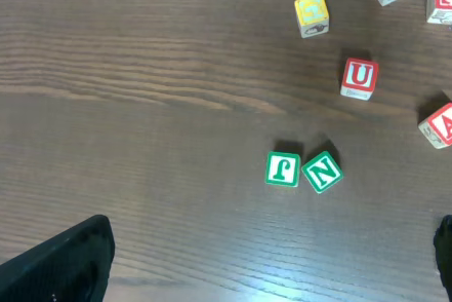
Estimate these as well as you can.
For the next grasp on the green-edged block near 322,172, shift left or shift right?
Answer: right
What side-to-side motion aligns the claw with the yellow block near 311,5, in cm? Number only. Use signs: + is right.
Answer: 4.2
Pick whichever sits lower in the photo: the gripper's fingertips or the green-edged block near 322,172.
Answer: The gripper's fingertips
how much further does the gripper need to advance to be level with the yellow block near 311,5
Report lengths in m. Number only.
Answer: 0.289
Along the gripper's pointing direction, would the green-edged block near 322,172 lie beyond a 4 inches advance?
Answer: Yep
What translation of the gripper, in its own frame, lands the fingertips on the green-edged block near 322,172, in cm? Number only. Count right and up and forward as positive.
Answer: (4.8, -10.9, 18.4)
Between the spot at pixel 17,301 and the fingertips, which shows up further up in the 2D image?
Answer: The fingertips
